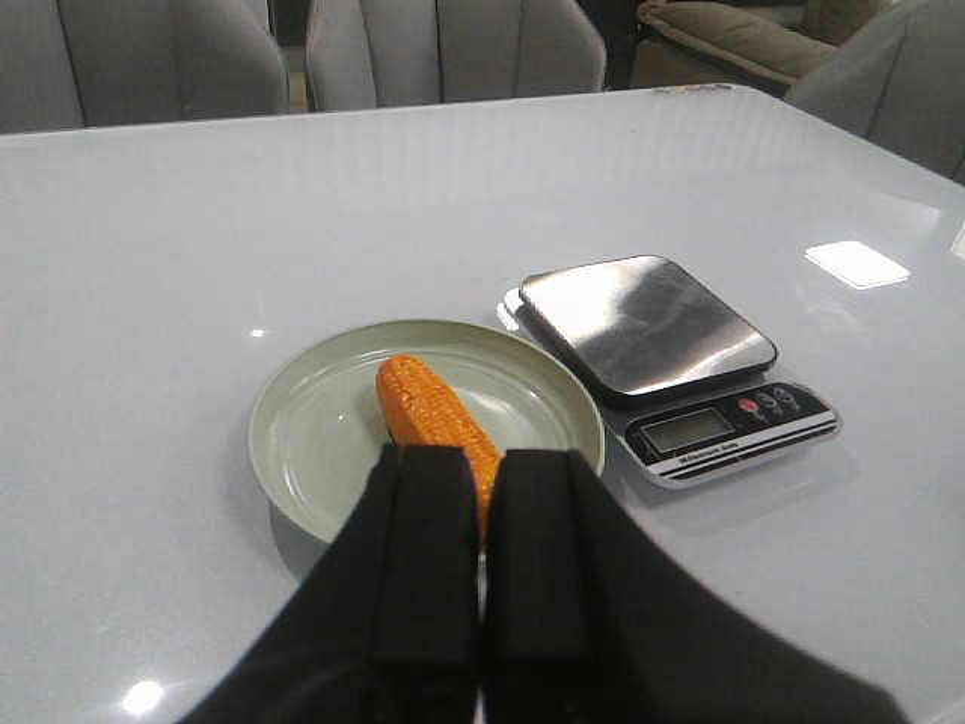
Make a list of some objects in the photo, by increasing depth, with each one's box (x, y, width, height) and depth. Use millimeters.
- light green plate: [249, 320, 356, 221]; 427 mm
- silver digital kitchen scale: [501, 256, 339, 233]; 457 mm
- gray chair: [0, 0, 288, 133]; 993 mm
- gray chair: [784, 0, 181, 184]; 1045 mm
- gray chair: [306, 0, 300, 110]; 1119 mm

